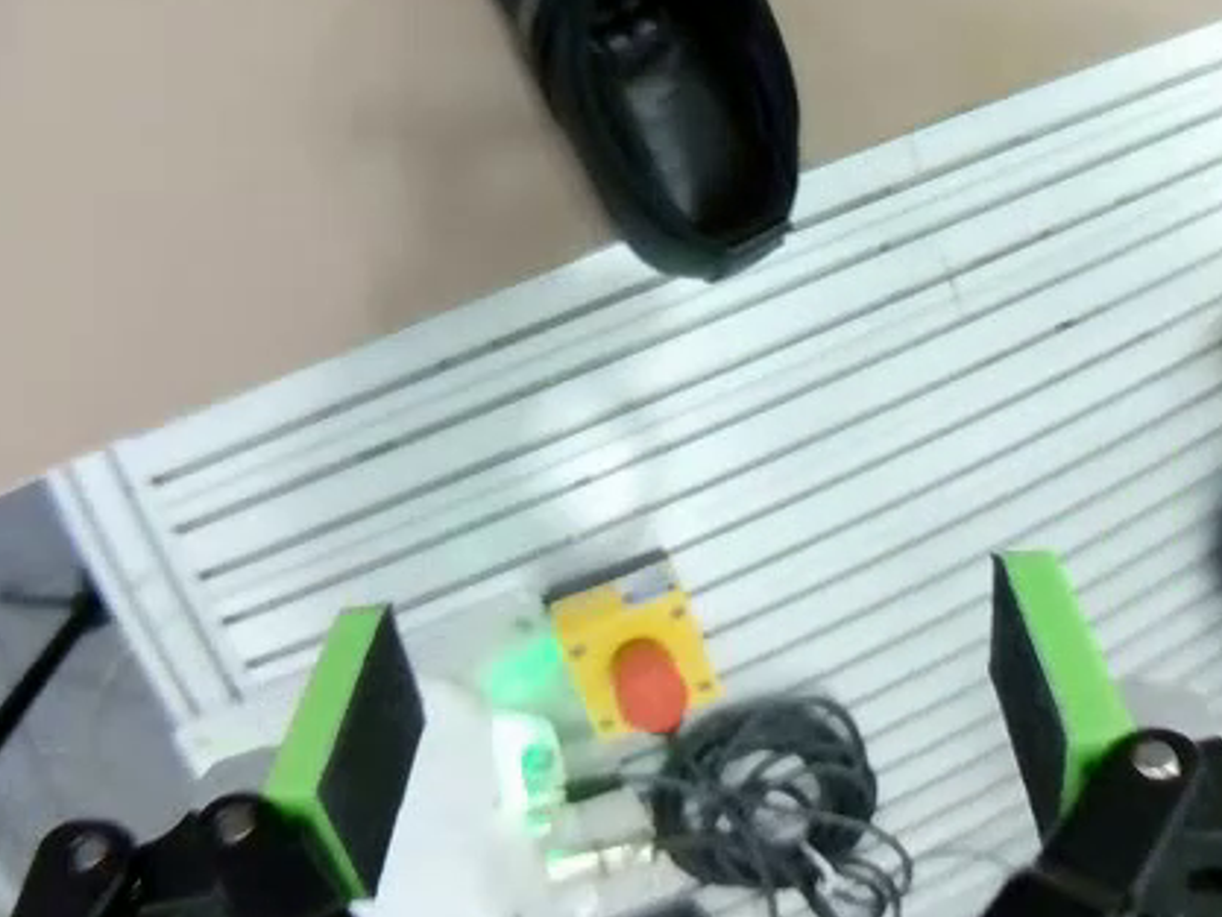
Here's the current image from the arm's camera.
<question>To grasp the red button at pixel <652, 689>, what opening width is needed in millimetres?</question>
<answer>37 mm</answer>
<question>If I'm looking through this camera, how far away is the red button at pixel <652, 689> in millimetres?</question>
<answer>509 mm</answer>
